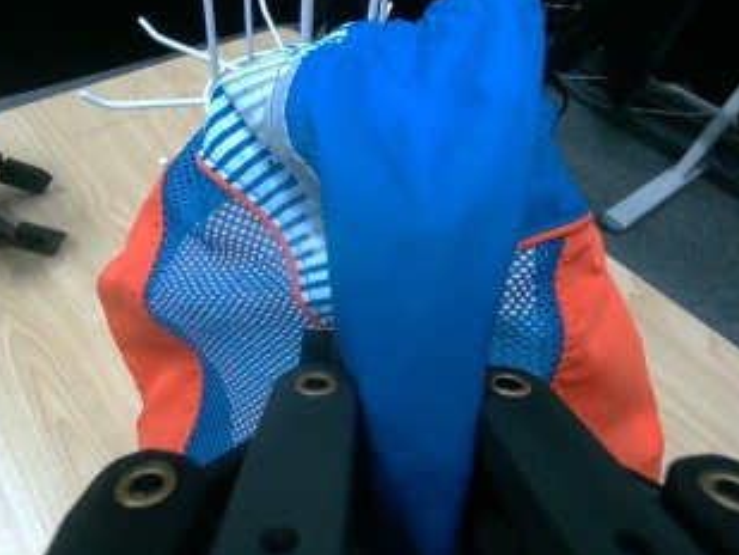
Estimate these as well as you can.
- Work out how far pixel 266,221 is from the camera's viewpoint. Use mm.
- 105 millimetres
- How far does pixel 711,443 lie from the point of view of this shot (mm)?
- 416 millimetres
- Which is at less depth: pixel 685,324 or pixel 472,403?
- pixel 472,403
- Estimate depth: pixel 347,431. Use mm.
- 65 millimetres
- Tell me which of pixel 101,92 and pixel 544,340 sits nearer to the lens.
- pixel 544,340
